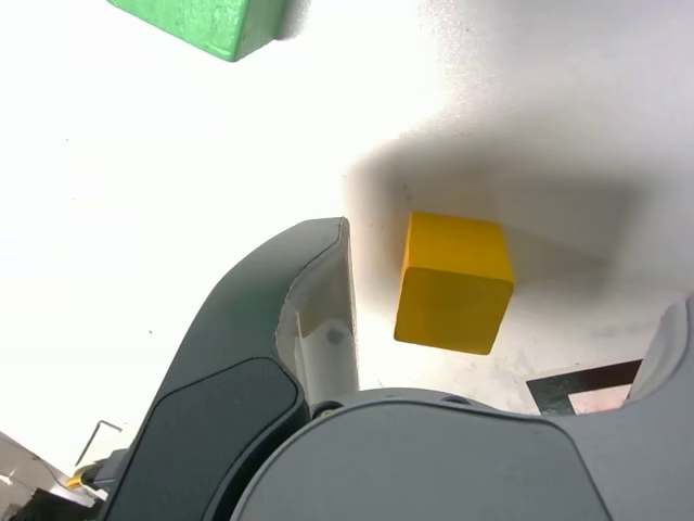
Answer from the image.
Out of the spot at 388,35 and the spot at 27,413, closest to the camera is the spot at 388,35.
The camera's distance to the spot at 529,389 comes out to 0.240m.
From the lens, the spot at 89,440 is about 0.376m away.
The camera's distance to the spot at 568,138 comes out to 0.156m.
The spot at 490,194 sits 0.175m from the camera.
